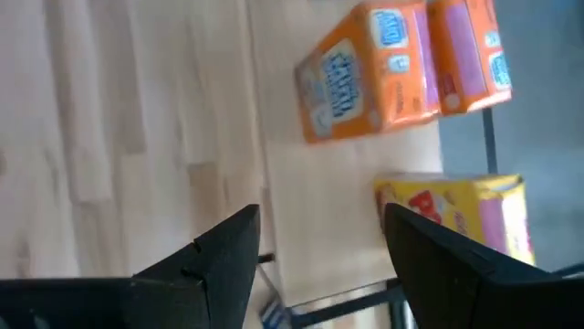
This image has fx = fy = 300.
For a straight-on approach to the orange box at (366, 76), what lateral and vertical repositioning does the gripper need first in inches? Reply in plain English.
To center the orange box at (366, 76) on the tool axis, the gripper moves 1 in to the right and 2 in up.
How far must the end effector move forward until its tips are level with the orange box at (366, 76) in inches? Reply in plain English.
Only counting the approach direction, the orange box at (366, 76) is forward of the fingertip plane by 3 in.
